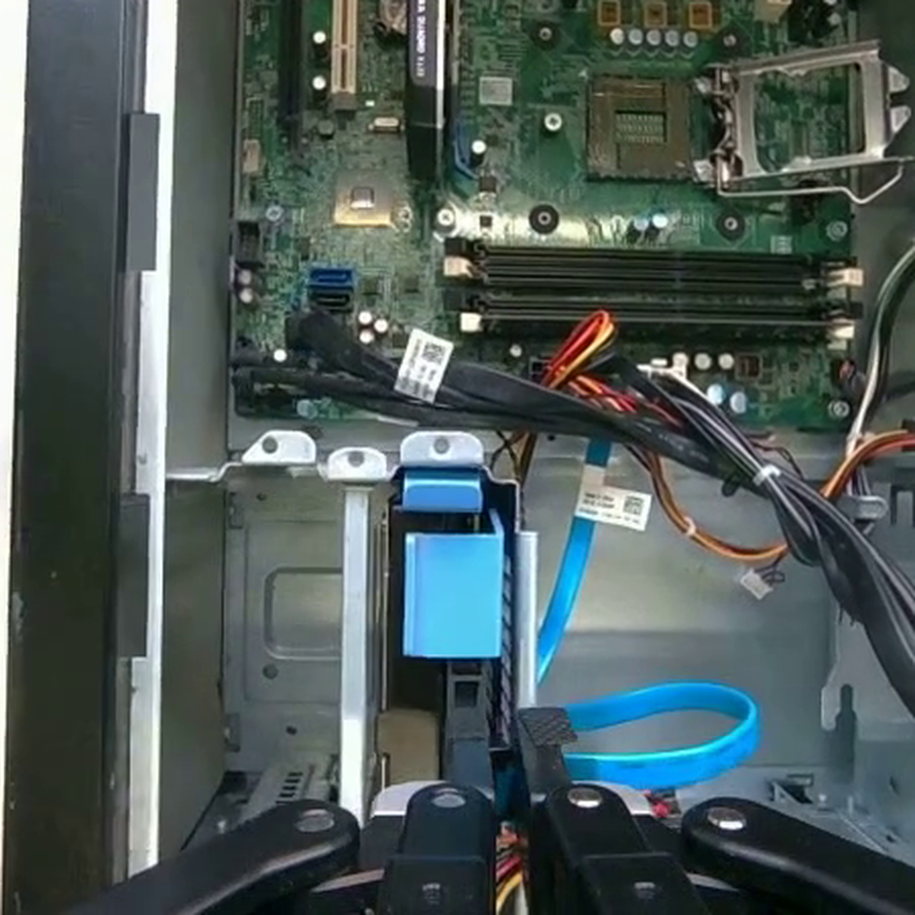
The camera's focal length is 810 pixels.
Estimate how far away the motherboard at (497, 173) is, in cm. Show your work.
True size ≈ 22.7 cm
Edges: (237, 165), (824, 184)
Apparent size = √((824 - 237)² + (184 - 165)²) = 587 px
Distance from the camera = focal length × true size / apparent size = 810 × 22.7 / 587 = 31.3 cm
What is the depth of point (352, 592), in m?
0.173
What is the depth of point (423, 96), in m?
0.248
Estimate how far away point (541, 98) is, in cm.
31.9
